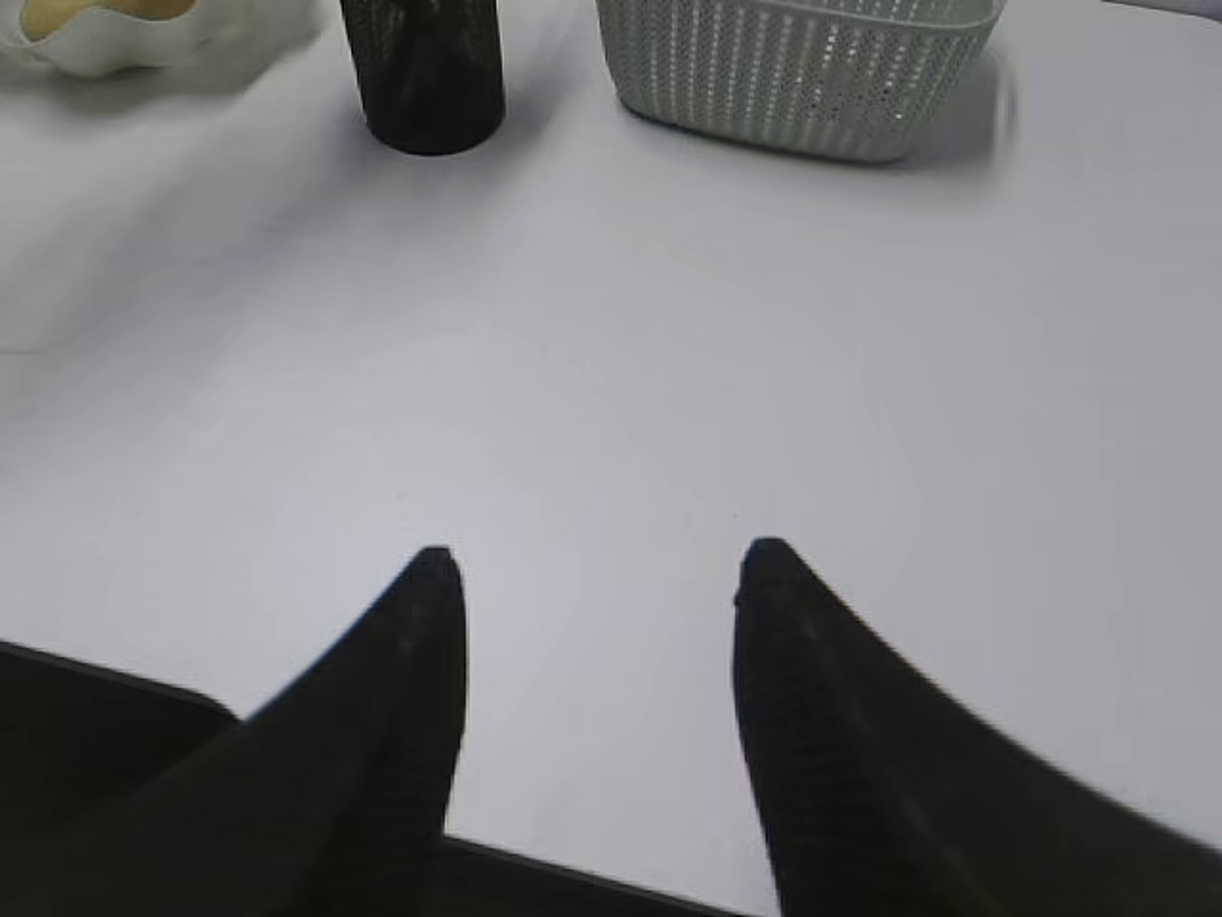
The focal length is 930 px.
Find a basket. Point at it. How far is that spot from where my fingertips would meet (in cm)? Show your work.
Where the fingertips would meet: pixel (605, 620), depth: about 12.1 cm
Basket: pixel (821, 77), depth: about 44.8 cm
Ahead = object depth - fingertip depth = 44.8 - 12.1 = 32.7 cm
Right of the fingertips: about 10.0 cm
Down from the fingertips: about -19.0 cm
Total distance = sqrt(ahead^2 + right^2 + down^2) = sqrt(32.7^2 + 10.0^2 + (-19.0)^2) = 39.1 cm
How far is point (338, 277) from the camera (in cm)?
43.6
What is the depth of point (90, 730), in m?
0.317
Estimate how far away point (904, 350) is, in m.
0.420
